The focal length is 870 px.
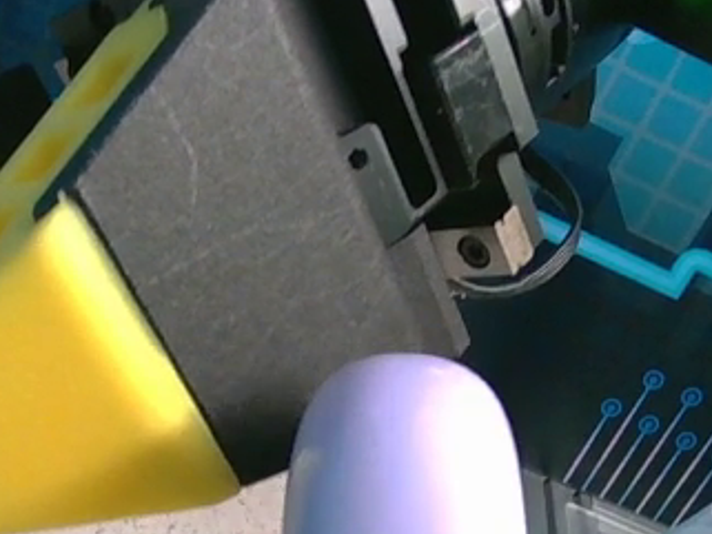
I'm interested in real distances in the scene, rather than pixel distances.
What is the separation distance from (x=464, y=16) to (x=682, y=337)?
639 mm

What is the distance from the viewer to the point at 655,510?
2.470ft

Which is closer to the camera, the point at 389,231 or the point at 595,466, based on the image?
the point at 389,231

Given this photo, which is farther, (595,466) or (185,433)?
(595,466)

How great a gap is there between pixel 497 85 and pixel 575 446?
668 mm

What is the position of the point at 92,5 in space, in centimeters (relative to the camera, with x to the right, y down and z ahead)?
(-4.3, -4.2, 14.6)

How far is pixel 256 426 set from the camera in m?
0.092

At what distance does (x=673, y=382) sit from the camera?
71.1 cm

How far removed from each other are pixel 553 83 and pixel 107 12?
0.091m

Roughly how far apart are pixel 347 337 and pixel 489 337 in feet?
2.070

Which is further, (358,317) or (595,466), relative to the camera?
(595,466)

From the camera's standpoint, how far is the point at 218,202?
9.0 centimetres

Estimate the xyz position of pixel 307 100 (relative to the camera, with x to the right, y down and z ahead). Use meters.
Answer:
(-0.005, -0.018, 0.098)

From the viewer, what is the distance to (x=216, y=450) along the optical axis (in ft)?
0.293

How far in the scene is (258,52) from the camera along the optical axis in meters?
0.094

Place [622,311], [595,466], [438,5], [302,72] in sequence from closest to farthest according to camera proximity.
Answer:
1. [302,72]
2. [438,5]
3. [622,311]
4. [595,466]

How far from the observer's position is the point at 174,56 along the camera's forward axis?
0.087m

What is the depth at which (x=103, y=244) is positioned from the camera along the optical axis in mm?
82

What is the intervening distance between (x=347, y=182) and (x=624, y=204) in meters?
0.607

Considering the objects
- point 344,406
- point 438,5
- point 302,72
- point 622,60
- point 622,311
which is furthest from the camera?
point 622,311

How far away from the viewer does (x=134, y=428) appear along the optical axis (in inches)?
3.36

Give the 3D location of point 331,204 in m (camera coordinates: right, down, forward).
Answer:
(-0.003, -0.007, 0.100)
